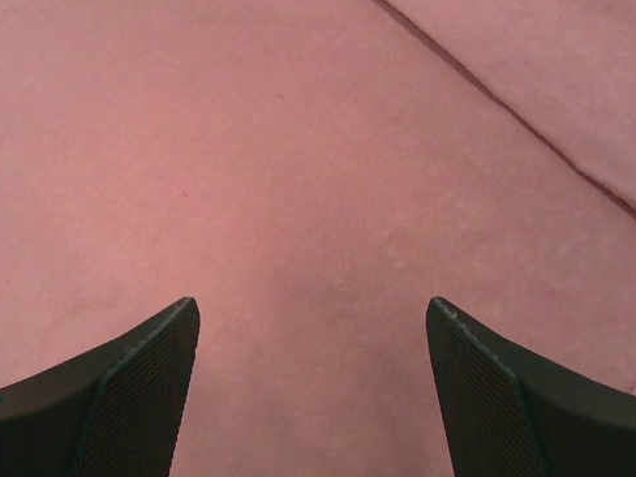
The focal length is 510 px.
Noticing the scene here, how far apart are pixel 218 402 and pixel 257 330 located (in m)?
0.032

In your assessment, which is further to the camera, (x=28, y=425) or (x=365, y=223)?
(x=365, y=223)

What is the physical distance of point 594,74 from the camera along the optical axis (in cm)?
19.4

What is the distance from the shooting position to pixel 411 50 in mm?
209

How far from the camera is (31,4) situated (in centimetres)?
24.4

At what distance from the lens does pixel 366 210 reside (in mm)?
201

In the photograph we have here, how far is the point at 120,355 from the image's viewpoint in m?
0.099

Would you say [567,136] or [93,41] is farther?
[93,41]

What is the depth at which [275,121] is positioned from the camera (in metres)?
0.213

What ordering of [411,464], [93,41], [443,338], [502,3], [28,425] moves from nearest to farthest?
[28,425] → [443,338] → [411,464] → [502,3] → [93,41]

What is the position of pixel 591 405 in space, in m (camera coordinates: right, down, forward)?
(0.039, 0.024, 0.073)

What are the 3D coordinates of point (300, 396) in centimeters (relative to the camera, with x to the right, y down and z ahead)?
(-0.7, 6.0, 19.4)

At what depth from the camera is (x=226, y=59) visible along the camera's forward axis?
0.222 metres

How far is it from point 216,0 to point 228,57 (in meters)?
0.029

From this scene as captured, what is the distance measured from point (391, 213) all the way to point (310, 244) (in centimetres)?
3.4

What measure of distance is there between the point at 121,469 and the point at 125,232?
0.140 metres

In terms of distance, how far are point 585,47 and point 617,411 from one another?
17.1 cm

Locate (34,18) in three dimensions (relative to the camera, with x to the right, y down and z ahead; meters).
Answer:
(-0.135, -0.105, 0.242)

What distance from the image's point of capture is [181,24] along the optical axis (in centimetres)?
22.8

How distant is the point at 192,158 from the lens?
0.217 m

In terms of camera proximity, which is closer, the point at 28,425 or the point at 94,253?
the point at 28,425

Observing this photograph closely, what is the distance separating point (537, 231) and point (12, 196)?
224 millimetres

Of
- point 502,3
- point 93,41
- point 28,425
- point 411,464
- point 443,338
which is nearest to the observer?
point 28,425
